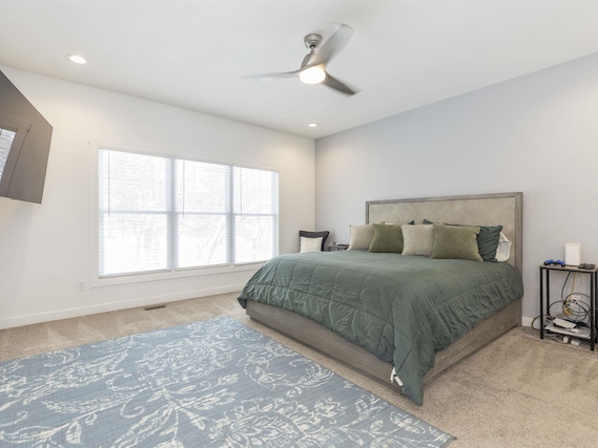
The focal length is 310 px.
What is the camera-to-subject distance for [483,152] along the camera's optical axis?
3.84 metres

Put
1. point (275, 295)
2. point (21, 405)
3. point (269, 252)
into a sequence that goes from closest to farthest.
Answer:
1. point (21, 405)
2. point (275, 295)
3. point (269, 252)

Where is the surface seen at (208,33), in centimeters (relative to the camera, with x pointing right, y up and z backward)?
(-78, 164, -266)

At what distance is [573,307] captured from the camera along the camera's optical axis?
126 inches

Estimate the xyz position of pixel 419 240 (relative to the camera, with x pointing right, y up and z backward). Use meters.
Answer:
(1.40, -0.20, -3.67)

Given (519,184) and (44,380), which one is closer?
(44,380)

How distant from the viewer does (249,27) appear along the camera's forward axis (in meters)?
2.59

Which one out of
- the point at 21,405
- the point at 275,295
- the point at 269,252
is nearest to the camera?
the point at 21,405

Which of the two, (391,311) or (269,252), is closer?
(391,311)

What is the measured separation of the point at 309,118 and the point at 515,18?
2.83 metres

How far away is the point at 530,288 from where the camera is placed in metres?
3.49

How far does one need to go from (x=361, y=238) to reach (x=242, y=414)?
2.91 m

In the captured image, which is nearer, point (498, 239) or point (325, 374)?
point (325, 374)

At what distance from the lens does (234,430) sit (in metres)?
1.72

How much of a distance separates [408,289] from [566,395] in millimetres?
1238

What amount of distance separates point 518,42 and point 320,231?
12.8 ft

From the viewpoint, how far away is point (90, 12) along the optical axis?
93.8 inches

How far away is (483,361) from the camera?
262cm

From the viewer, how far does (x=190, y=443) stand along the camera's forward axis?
1609 millimetres

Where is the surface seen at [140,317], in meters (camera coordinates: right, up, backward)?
(-1.89, -1.11, -3.67)

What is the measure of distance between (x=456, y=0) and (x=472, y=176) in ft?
7.21

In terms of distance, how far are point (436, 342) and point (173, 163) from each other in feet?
12.8

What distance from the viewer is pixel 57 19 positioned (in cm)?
247
